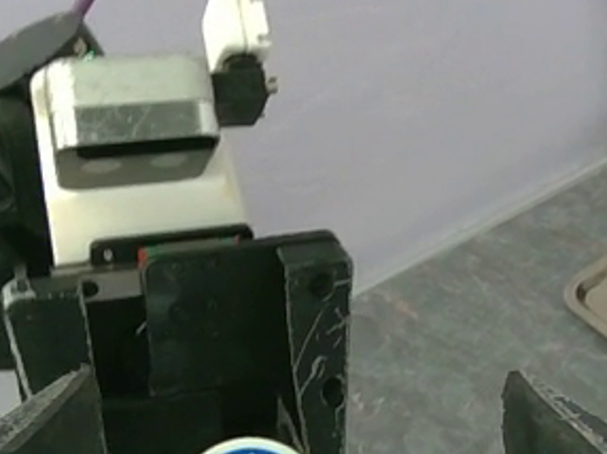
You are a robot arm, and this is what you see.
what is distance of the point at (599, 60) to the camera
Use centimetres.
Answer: Along the camera's viewing axis, the point at (599, 60) is 98.1 cm out.
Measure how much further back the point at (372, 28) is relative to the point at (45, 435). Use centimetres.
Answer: The additional distance from the camera to the point at (372, 28), beyond the point at (45, 435), is 72.7 cm.
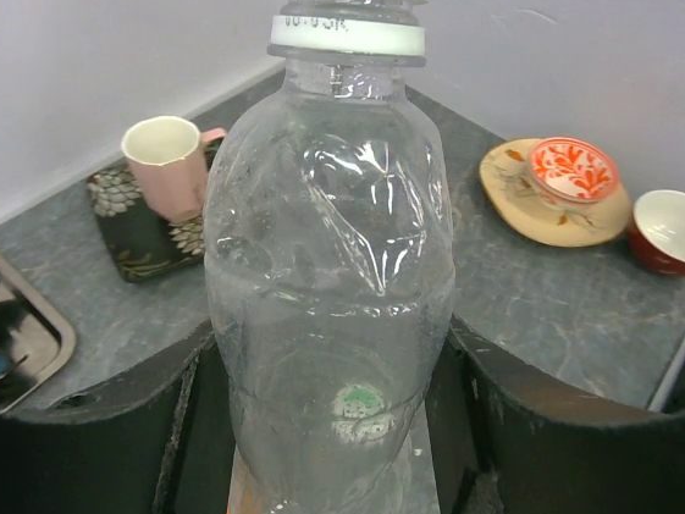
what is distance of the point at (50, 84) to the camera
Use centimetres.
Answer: Along the camera's viewing axis, the point at (50, 84) is 57.6 cm out.
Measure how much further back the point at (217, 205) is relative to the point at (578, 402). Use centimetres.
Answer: The additional distance from the camera to the point at (217, 205), beyond the point at (578, 402), is 2.2 cm.
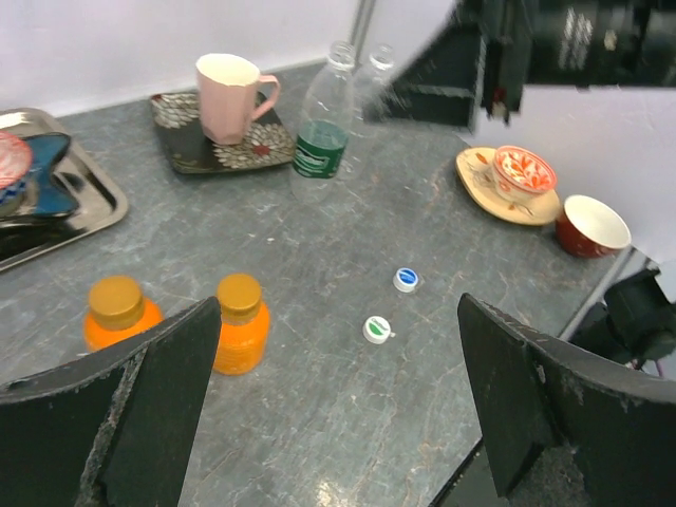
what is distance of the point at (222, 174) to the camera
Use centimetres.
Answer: Along the camera's viewing axis, the point at (222, 174) is 61.1 cm out.
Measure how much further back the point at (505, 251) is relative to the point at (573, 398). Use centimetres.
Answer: The additional distance from the camera to the point at (505, 251), beyond the point at (573, 398), is 58.7 cm.
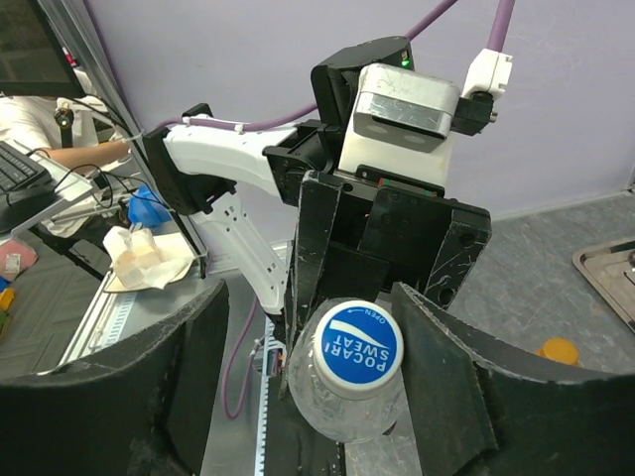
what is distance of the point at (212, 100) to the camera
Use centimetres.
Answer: Along the camera's viewing axis, the point at (212, 100) is 72.0 cm out.
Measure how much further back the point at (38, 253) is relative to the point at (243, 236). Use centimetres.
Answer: The additional distance from the camera to the point at (38, 253), beyond the point at (243, 236), is 226.4 cm.
